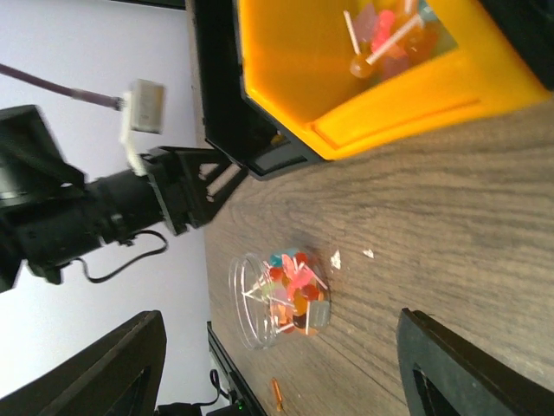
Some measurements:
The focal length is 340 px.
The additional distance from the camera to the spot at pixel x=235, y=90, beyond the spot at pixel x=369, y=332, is 6.2cm.
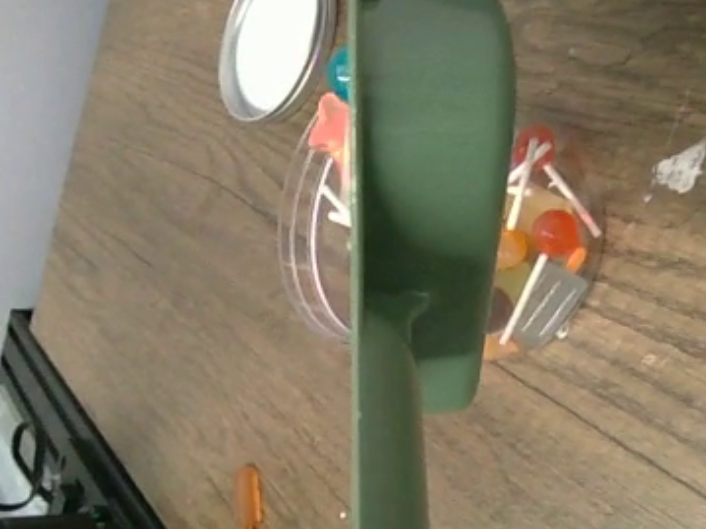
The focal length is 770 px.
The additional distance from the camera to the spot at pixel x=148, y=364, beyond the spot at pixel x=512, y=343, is 22.0cm.
